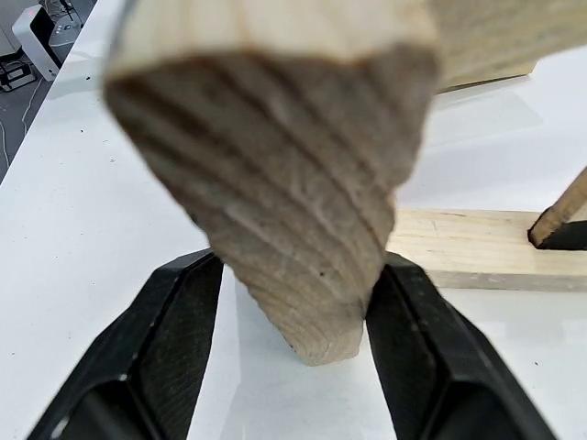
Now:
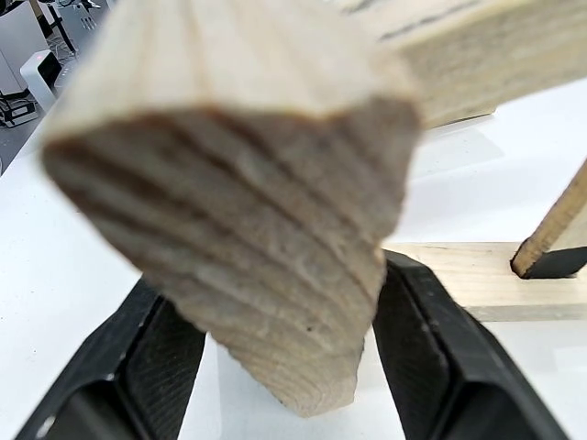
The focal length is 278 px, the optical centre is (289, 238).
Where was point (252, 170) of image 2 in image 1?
moved
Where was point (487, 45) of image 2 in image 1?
out of view
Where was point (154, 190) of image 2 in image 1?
moved
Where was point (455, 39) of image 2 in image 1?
out of view
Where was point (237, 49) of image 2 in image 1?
out of view
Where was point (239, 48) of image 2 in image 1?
out of view
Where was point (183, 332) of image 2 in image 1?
on the gripper
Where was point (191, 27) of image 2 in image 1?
out of view
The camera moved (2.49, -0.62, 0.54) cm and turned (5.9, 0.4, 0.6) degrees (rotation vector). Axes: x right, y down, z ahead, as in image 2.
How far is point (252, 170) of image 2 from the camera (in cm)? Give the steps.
Same point in image 1: it moved, so can't triangulate
Depth by eye ≈ 3.9 cm
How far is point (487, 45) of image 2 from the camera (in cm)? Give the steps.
Same point in image 1: out of view, so can't triangulate
Depth by eye ≈ 4.4 cm
